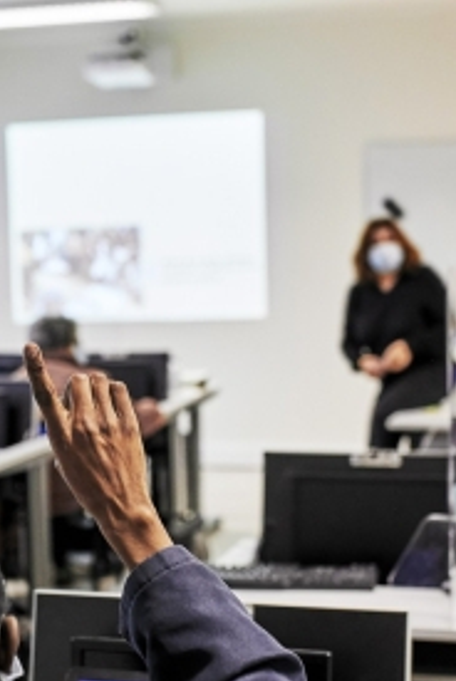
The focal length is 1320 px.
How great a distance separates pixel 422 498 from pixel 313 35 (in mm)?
6507

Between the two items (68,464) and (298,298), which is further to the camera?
(298,298)

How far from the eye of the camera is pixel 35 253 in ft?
31.8

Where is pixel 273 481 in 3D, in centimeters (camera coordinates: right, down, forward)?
(11, 34, 320)

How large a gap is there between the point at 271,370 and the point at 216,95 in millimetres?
1987

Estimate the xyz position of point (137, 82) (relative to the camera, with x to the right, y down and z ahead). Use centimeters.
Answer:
(-63, -178, 912)

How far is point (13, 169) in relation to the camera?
383 inches

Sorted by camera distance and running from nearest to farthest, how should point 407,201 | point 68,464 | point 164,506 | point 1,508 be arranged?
point 68,464
point 1,508
point 164,506
point 407,201

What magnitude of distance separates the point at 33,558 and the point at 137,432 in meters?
4.18

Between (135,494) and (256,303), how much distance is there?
825cm

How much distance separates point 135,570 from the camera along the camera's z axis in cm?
112

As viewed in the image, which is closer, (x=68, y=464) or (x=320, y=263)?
(x=68, y=464)

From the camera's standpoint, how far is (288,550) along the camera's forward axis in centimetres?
321

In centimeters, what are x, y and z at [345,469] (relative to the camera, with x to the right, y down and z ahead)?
(28, 31, 317)

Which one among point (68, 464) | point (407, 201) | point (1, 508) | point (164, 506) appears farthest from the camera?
point (407, 201)

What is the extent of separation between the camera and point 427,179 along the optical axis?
905 centimetres

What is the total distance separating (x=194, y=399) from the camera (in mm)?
6753

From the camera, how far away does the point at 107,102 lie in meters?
9.53

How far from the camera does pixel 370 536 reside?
3215 mm

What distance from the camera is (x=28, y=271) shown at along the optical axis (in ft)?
31.9

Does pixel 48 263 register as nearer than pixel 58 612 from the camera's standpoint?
No

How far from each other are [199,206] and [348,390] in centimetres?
167

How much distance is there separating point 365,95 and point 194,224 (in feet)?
4.87
